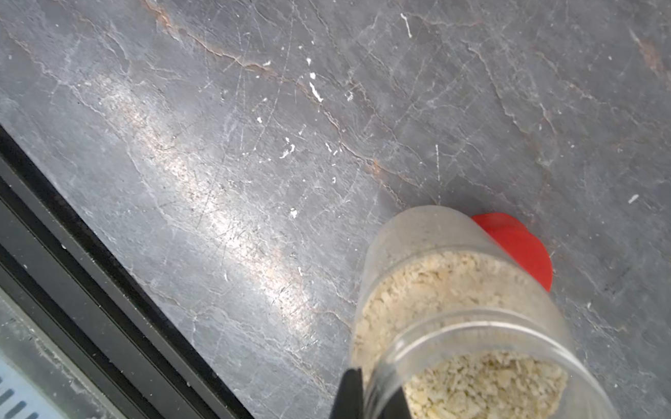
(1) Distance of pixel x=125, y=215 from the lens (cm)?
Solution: about 24.8 centimetres
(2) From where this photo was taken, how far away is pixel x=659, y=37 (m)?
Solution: about 0.216 metres
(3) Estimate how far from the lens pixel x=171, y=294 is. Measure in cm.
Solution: about 25.7 centimetres
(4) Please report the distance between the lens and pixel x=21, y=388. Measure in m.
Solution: about 0.268 metres
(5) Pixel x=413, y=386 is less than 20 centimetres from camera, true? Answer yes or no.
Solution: yes
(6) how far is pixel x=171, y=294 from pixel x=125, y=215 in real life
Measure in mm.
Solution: about 59 millimetres
